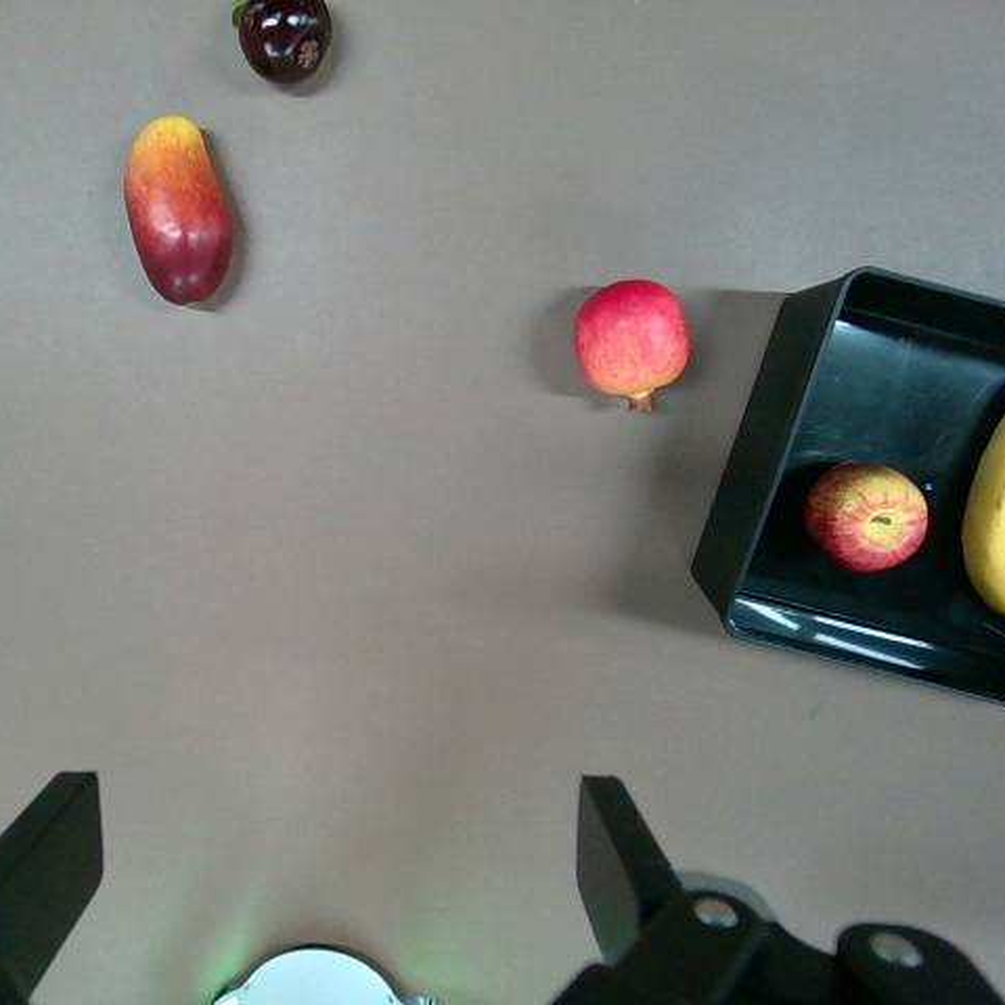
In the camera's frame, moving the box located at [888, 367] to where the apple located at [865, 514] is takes 4.2 cm to the left, 10.7 cm down and 4.2 cm back.
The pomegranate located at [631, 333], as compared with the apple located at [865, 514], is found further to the left in the image.
